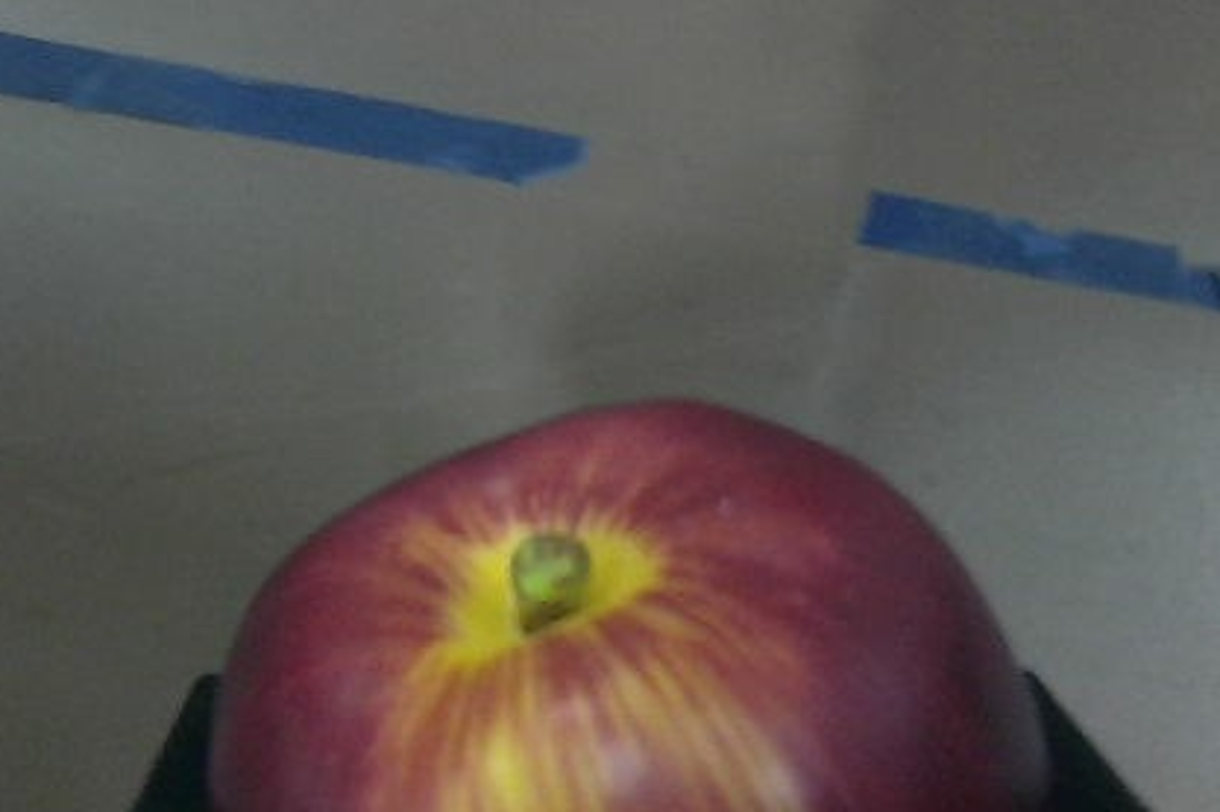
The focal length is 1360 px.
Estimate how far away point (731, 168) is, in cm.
23.4
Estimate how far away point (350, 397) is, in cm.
23.2
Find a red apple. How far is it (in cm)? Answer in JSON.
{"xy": [634, 666], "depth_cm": 11.3}
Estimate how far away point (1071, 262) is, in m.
0.242
